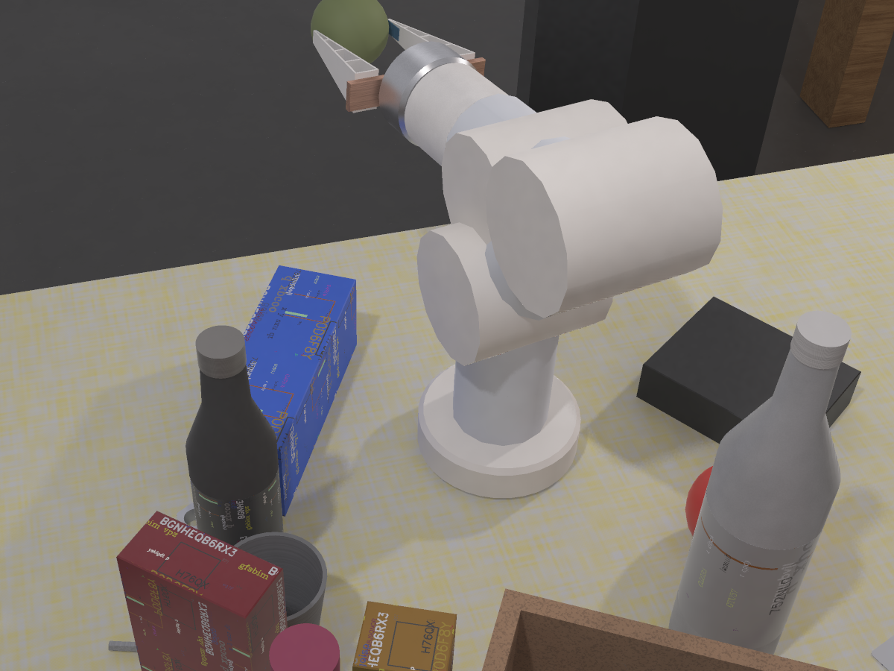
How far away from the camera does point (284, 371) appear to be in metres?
0.979

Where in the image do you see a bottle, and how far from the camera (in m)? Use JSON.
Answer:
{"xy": [766, 501], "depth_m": 0.757}

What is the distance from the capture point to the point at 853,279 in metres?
1.211

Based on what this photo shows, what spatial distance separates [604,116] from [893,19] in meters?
1.951

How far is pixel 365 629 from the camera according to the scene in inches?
26.96

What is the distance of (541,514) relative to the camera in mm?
985

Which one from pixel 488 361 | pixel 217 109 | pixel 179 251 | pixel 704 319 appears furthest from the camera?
pixel 217 109

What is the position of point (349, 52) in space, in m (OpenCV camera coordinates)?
(-0.078, -0.226, 1.013)

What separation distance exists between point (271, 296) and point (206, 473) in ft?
0.828

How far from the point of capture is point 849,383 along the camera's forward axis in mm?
1049

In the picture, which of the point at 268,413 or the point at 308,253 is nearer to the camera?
the point at 268,413

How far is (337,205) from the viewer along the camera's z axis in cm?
246.3

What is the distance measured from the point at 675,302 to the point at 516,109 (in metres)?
0.347

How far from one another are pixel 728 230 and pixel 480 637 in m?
0.544

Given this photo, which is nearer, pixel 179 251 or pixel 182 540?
pixel 182 540

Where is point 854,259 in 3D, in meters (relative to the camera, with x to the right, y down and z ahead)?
(0.397, -0.075, 1.234)

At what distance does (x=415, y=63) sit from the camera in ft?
3.147

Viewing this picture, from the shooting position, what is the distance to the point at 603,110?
87.6 cm
